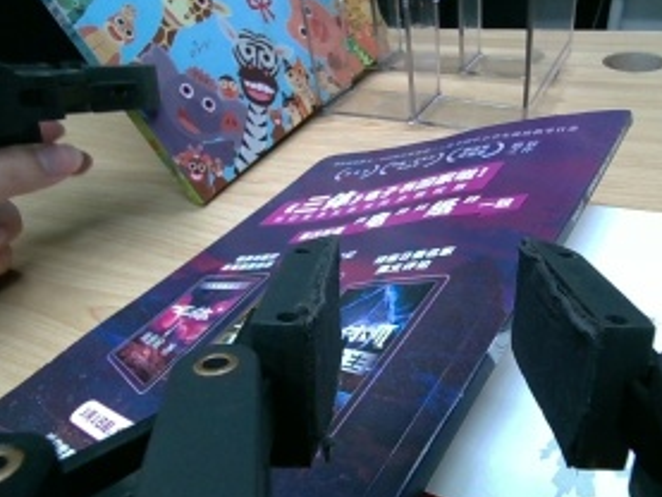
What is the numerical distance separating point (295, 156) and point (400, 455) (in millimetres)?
279

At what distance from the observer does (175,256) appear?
0.294 metres

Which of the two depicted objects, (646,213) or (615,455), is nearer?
(615,455)

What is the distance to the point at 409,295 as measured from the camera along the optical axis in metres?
0.162

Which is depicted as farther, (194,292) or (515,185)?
(194,292)

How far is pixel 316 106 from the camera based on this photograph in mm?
405

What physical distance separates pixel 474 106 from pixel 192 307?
26.3 cm

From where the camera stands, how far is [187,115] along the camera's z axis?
1.058 ft

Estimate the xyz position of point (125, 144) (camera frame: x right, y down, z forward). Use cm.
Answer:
(-16.1, -8.2, 43.3)

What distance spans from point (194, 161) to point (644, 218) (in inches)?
9.61

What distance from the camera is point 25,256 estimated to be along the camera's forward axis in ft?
1.053

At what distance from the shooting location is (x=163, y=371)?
0.201 meters

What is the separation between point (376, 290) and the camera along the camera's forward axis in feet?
0.570

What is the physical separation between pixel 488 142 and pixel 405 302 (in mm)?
116

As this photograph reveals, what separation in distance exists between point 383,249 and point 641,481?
0.450 feet

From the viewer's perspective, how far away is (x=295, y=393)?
0.076m

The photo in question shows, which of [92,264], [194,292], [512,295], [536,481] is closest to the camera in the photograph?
[536,481]

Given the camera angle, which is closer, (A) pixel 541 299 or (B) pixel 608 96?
(A) pixel 541 299

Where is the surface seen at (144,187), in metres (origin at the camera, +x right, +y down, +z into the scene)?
(-0.125, -0.041, 0.367)

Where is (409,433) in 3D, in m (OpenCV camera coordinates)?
(0.018, 0.042, 0.117)

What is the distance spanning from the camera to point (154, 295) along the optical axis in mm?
257

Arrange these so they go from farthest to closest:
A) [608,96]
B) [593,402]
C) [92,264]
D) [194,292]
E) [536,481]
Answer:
[608,96] > [92,264] > [194,292] > [536,481] > [593,402]

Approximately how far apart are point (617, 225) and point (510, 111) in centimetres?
19.9
